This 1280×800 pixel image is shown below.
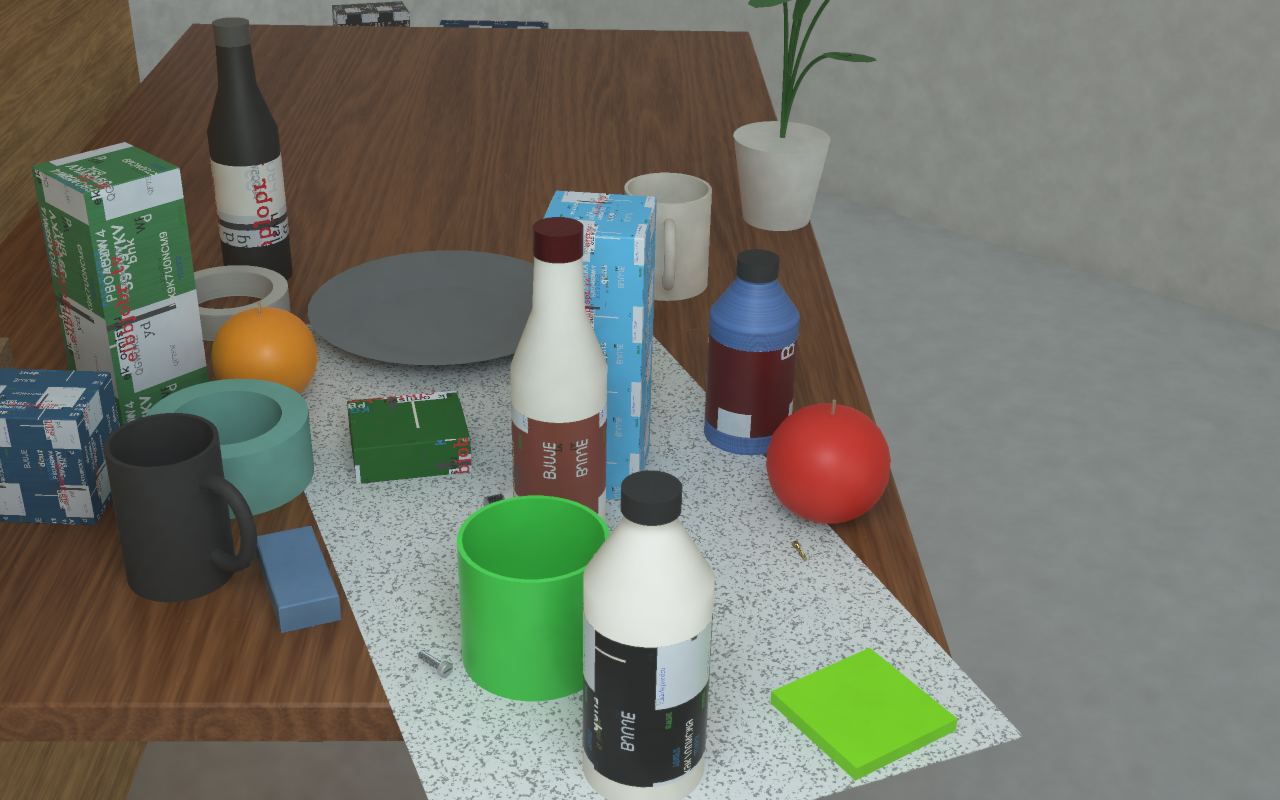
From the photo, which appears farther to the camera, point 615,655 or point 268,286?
point 268,286

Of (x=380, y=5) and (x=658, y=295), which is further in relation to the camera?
(x=380, y=5)

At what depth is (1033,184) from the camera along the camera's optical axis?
12.248 ft

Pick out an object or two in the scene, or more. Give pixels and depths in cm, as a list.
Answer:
- box [408, 437]: 105.7 cm

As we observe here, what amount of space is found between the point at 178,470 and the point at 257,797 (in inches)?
52.39

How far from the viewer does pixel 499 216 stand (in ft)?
4.901

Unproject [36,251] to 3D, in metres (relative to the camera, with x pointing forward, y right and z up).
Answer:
(1.395, -0.563, 0.139)

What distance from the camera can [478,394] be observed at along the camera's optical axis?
117.4 centimetres

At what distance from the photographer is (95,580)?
3.125ft

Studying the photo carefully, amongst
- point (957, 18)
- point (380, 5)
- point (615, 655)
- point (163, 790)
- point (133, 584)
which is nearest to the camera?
point (615, 655)

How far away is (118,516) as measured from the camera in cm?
91.7

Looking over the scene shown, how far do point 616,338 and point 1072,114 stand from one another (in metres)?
2.892

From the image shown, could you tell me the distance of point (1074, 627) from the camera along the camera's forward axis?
2.469m

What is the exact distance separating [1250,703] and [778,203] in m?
1.350

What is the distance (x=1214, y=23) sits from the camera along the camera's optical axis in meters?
3.300

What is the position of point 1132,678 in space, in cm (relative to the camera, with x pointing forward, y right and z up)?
(235.8, 77.7, -43.9)

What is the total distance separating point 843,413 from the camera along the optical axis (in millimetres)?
1003

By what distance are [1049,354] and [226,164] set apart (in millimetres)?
2410
